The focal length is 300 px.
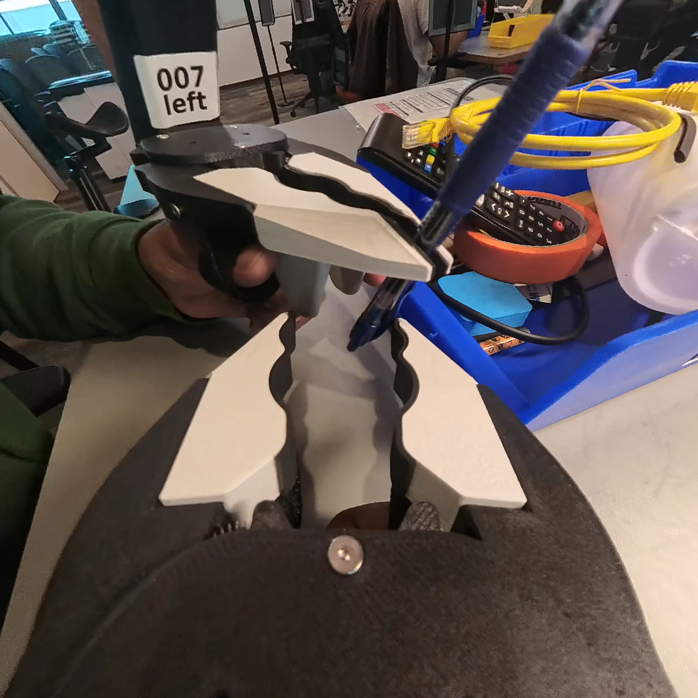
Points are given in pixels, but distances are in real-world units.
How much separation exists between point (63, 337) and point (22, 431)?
0.280 ft

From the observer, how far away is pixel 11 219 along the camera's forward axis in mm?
227

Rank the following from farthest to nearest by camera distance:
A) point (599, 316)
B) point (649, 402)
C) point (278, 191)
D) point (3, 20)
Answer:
1. point (3, 20)
2. point (599, 316)
3. point (649, 402)
4. point (278, 191)

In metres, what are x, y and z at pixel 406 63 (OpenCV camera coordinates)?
(0.329, -1.674, 1.752)

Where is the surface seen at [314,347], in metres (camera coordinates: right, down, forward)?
(-0.027, -0.001, 0.236)

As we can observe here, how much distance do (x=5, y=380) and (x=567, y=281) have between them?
60.8 centimetres

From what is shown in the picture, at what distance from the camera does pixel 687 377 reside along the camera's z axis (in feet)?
0.613

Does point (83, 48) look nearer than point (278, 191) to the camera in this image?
No

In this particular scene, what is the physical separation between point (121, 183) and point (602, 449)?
4.302 meters

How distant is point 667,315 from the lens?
0.184 meters

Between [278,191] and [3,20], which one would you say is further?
[3,20]

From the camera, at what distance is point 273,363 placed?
0.323 feet

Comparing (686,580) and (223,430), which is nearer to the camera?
(223,430)

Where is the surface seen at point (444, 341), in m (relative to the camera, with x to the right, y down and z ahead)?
(0.051, -0.004, 0.164)

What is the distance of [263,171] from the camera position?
0.130 metres

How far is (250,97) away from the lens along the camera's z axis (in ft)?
14.775

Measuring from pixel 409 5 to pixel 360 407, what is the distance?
237.5 cm

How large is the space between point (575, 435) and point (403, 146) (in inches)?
8.02

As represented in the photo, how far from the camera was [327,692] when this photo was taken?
0.038 meters

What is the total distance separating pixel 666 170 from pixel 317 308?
18.7cm

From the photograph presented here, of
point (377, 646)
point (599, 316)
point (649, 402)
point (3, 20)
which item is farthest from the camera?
point (3, 20)

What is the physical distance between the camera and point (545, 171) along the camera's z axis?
275 millimetres

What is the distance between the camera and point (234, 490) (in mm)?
63
